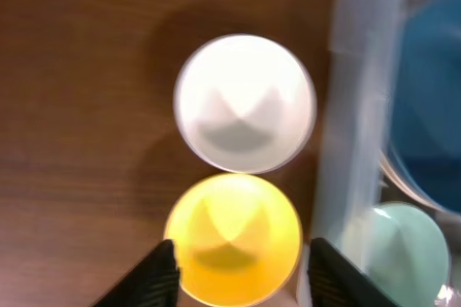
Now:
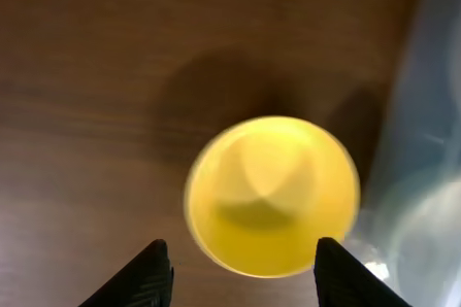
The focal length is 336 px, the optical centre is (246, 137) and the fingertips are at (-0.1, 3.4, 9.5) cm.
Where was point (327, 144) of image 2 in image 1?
[272, 194]
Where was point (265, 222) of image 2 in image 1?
[232, 262]
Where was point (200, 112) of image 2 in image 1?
[173, 175]
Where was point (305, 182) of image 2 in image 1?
[262, 227]
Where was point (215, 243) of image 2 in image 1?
[190, 282]
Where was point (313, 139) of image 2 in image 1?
[263, 191]
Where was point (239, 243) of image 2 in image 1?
[211, 282]
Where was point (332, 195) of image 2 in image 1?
[283, 235]
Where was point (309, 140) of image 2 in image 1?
[261, 192]
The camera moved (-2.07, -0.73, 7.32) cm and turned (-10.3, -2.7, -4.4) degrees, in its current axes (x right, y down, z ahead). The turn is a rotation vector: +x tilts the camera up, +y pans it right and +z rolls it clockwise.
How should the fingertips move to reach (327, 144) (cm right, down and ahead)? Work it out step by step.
In image 1: (272, 194)
Lens distortion: small
Without the rotation = (272, 194) rotated by (10.3, 2.7, 4.4) degrees = (285, 136)
Disparity in x = 285 - 327 = -42 px
Pixels from centre = 285 - 246 = 39 px
Depth = (focal length × move right - pixels from centre × move ahead) / disparity = (336 × (-2.07) - 39 × 7.32) / (-42) = (-695.52 - 285.48) / (-42) = -981 / (-42) = 23.4 cm
Right of the camera = (x - centre x) × depth / focal length = (327 - 246) × 23.4 / 336 = 5.6 cm
Down from the camera = (y - centre y) × depth / focal length = (144 - 137) × 23.4 / 336 = 0.5 cm
From the fingertips = (right, down, depth) - fingertips = (5.6, 0.5, 23.4) - (-0.1, 3.4, 9.5) = (5.7, -2.9, 13.9) cm
Would closing now pinch that exact spot? no
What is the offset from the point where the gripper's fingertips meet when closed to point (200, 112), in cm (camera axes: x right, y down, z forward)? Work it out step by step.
In image 1: (173, 175)
Lens distortion: small
Without the rotation = (173, 175) rotated by (10.3, 2.7, 4.4) degrees = (189, 109)
Disparity in x = 189 - 200 = -11 px
Pixels from centre = 189 - 246 = -57 px
Depth = (focal length × move right - pixels from centre × move ahead) / disparity = (336 × (-2.07) - (-57) × 7.32) / (-11) = (-695.52 - (-417.24)) / (-11) = -278.28 / (-11) = 25.3 cm
Right of the camera = (x - centre x) × depth / focal length = (200 - 246) × 25.3 / 336 = -3.5 cm
Down from the camera = (y - centre y) × depth / focal length = (112 - 137) × 25.3 / 336 = -1.9 cm
From the fingertips = (right, down, depth) - fingertips = (-3.5, -1.9, 25.3) - (-0.1, 3.4, 9.5) = (-3.4, -5.3, 15.8) cm
Would closing now pinch that exact spot? no
